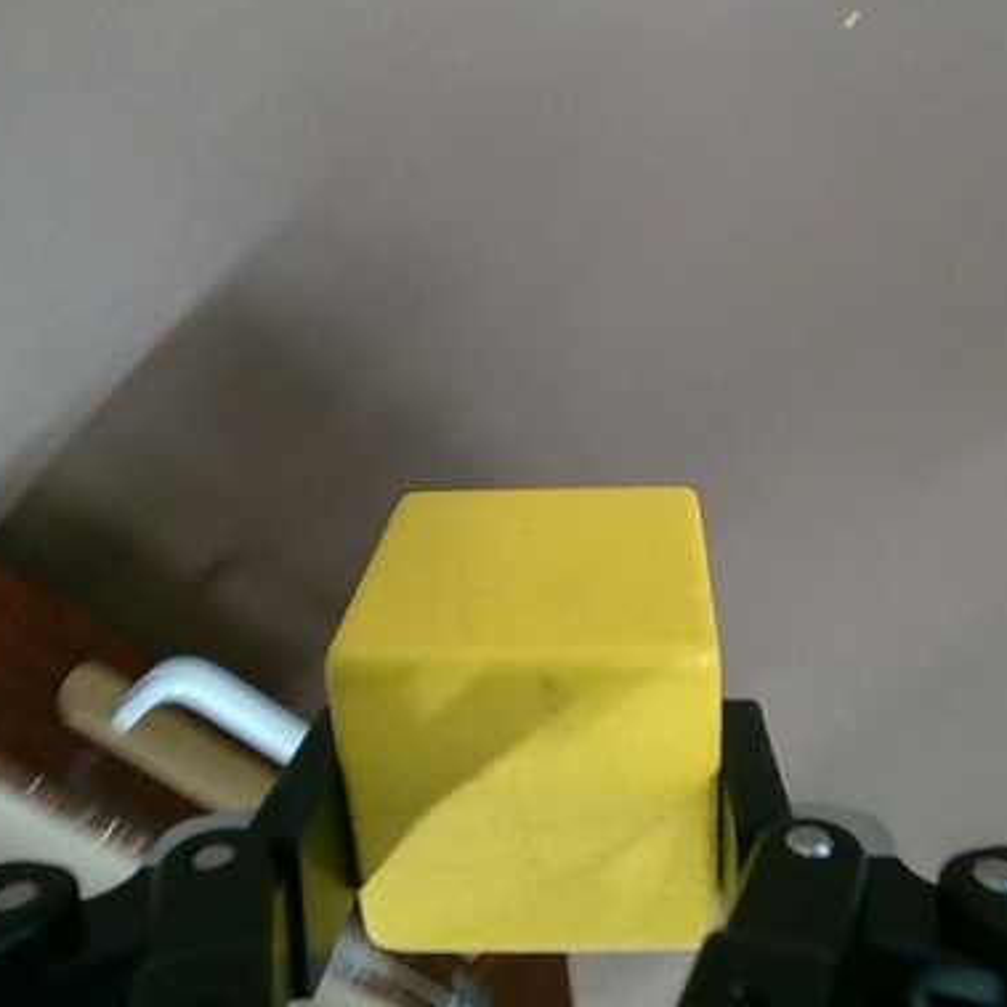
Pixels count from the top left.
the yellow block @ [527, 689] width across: 5.0 centimeters.
